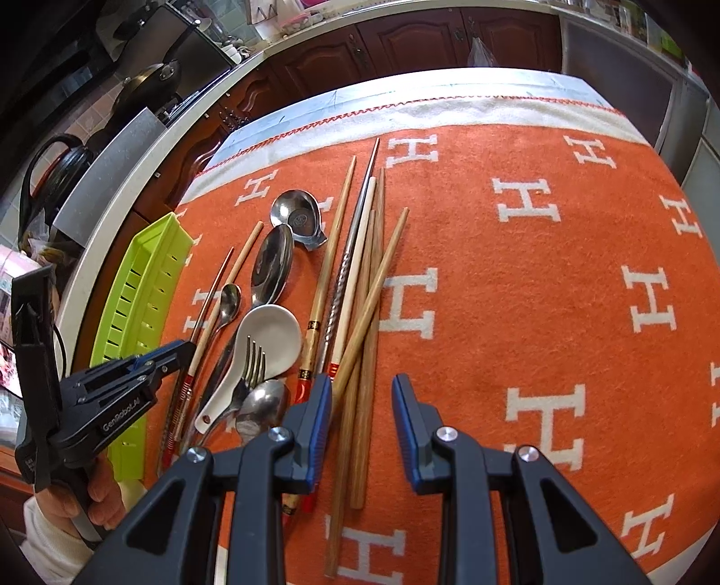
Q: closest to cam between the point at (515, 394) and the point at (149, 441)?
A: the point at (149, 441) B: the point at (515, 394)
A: B
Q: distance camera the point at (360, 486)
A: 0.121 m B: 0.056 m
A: A
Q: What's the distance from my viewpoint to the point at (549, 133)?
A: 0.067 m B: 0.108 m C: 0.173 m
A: C
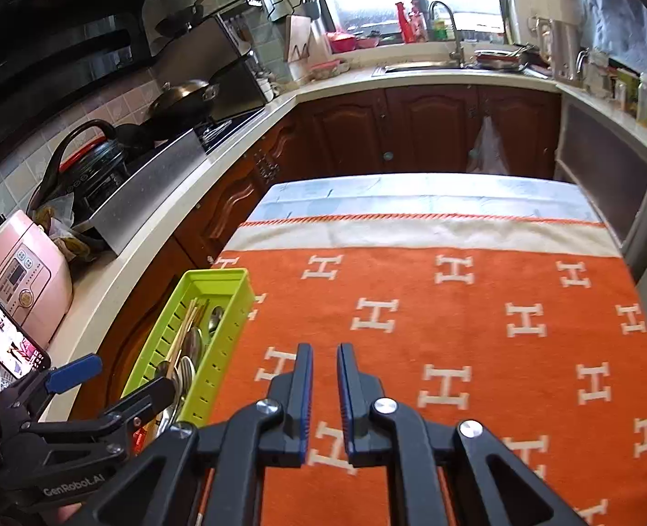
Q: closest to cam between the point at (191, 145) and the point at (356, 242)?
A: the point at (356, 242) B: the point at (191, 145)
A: A
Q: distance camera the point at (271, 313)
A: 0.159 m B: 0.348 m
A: B
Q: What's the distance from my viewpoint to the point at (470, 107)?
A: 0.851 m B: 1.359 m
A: A
